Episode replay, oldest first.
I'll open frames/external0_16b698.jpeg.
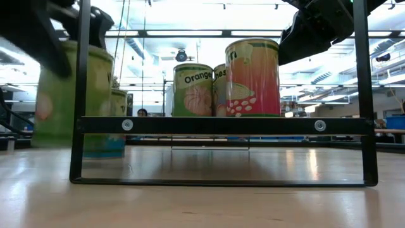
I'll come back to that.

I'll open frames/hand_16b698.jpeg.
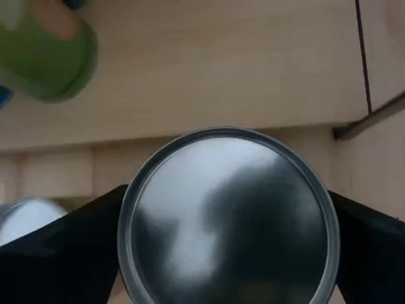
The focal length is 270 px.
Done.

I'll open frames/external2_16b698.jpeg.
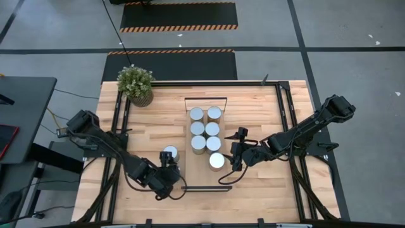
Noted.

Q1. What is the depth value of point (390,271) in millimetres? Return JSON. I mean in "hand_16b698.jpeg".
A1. {"estimate_mm": 69}

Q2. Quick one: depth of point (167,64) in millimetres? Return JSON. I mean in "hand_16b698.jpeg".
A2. {"estimate_mm": 182}

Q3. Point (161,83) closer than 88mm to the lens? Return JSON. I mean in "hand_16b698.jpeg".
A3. {"estimate": false}

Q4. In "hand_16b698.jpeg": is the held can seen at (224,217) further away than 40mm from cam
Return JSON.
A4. {"estimate": true}

